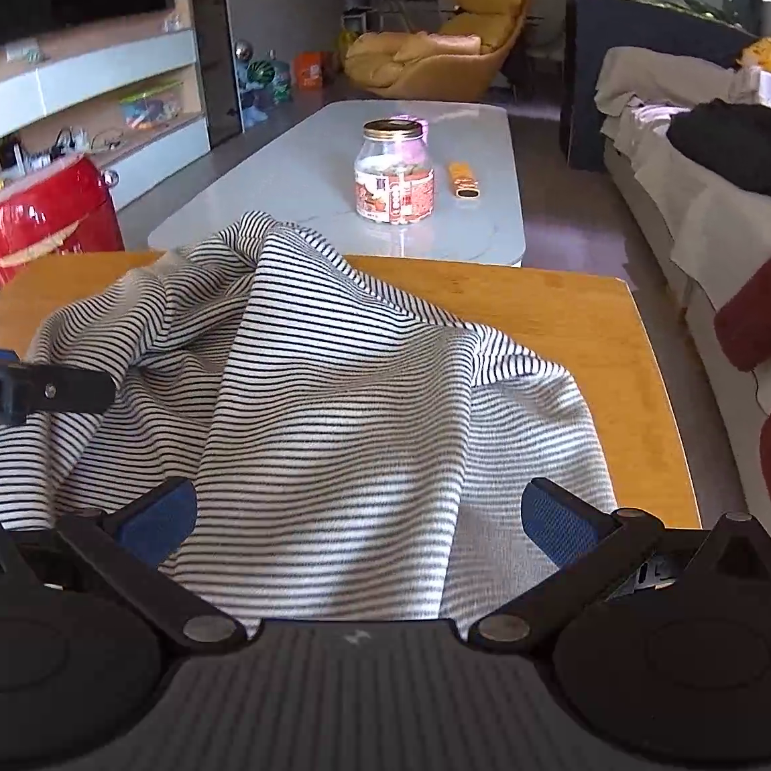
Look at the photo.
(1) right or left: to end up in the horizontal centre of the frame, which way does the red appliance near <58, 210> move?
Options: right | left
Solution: right
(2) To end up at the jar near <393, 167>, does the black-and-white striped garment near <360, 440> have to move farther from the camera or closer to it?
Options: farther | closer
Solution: farther
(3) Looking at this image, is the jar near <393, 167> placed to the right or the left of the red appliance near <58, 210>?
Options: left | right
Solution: right
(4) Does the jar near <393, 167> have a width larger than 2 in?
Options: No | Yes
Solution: Yes
